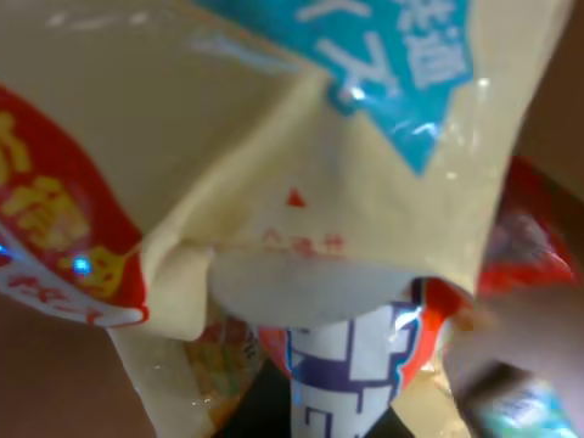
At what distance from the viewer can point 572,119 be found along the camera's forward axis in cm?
33.9

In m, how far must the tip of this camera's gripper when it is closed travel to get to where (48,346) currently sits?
0.270

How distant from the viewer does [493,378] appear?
0.306m

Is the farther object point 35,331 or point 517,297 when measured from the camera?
point 517,297

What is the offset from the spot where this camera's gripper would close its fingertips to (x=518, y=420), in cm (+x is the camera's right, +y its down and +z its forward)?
(17.4, 12.5, 20.5)

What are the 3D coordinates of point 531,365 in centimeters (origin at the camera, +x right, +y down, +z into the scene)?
(19.5, 12.0, 31.0)

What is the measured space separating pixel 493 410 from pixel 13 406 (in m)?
0.350

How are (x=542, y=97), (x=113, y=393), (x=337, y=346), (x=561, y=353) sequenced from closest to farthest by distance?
(x=337, y=346), (x=113, y=393), (x=561, y=353), (x=542, y=97)

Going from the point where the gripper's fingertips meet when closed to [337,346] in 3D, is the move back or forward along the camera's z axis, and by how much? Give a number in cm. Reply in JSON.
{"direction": "back", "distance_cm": 3.1}

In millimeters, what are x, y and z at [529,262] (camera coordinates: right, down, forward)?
(206, 37, 329)

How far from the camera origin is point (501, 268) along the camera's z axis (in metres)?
0.326

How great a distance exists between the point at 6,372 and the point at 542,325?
409mm

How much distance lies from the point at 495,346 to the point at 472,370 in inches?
1.12

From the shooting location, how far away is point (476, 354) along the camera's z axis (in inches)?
12.17

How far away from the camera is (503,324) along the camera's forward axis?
0.315m

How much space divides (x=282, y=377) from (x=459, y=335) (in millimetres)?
284

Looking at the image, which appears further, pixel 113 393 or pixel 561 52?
pixel 561 52

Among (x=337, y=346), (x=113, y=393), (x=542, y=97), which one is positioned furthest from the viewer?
(x=542, y=97)

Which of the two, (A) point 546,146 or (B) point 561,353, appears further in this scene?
(A) point 546,146

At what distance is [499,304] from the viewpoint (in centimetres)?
31.8

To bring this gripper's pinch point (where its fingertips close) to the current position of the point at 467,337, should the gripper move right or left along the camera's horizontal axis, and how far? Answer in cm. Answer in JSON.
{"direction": "right", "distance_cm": 13.8}

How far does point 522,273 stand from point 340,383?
32.5 cm

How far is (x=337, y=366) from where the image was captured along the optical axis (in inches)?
2.52

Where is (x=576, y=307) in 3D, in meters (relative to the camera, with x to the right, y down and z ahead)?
(0.244, 0.076, 0.323)

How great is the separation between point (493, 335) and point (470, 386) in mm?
45

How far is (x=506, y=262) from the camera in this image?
0.327 m

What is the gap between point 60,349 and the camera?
28.9 cm
